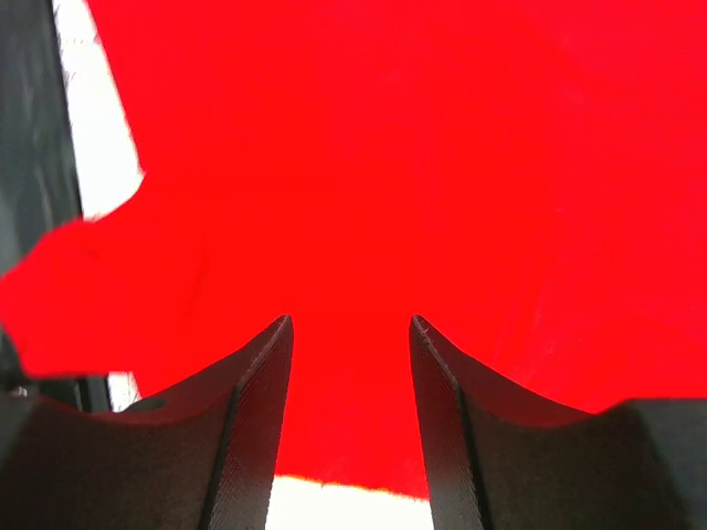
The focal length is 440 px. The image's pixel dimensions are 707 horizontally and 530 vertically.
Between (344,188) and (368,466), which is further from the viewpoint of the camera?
(368,466)

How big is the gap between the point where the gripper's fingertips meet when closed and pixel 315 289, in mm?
111

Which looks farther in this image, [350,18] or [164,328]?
[164,328]

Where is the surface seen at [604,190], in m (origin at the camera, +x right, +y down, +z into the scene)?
(0.148, -0.047, 0.254)

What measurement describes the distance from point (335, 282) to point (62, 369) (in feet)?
0.576

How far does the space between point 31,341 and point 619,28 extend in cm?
38.8

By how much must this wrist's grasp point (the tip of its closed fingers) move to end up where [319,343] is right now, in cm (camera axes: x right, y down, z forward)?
(-1.9, 2.6, 11.5)

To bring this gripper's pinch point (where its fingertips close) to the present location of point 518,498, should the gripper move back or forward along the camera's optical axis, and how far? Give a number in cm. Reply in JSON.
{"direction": "back", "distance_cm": 9.2}

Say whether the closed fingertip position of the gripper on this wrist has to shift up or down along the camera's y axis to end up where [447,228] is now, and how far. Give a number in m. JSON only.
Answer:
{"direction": "up", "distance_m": 0.044}

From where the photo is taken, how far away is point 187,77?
0.782ft

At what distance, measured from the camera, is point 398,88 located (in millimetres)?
242

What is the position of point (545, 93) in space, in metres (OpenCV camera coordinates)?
(0.108, -0.100, 0.244)

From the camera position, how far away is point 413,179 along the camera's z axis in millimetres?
249

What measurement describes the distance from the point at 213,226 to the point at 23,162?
0.113 meters

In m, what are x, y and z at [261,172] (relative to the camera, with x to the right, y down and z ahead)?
(-0.052, -0.055, 0.246)

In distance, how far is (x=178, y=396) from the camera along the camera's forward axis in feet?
0.261

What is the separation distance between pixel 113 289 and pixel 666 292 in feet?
1.101

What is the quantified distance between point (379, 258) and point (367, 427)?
0.108 metres

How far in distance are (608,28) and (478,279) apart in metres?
0.158

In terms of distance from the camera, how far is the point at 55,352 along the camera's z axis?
0.857 feet

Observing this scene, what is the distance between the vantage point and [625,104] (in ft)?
0.808

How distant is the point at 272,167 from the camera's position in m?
0.245

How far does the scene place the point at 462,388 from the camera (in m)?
0.086

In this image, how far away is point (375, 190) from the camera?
0.250 m
